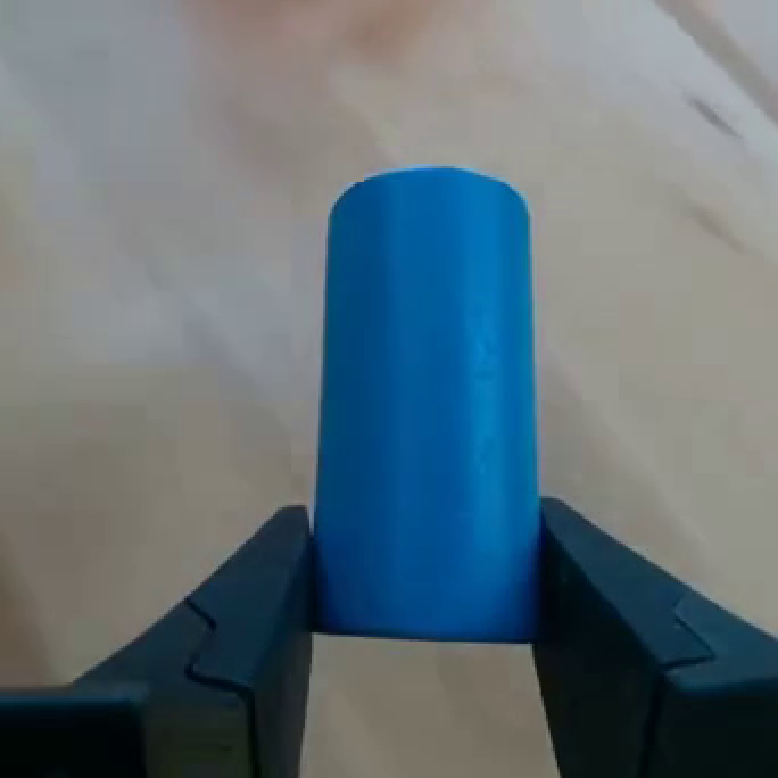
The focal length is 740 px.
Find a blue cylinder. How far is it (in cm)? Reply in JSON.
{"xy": [426, 524], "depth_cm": 9.2}
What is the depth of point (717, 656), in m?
0.063
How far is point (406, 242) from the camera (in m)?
0.103
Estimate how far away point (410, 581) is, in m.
0.090
